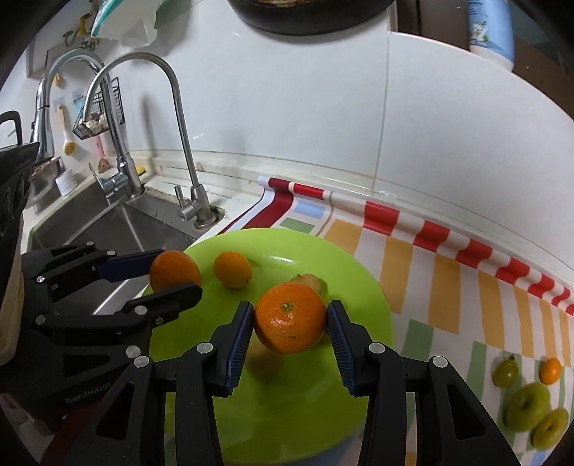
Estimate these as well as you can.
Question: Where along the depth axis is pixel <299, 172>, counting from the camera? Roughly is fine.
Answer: 30 cm

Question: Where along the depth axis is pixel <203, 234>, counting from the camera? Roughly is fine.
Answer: 30 cm

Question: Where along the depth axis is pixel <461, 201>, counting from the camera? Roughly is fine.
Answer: 20 cm

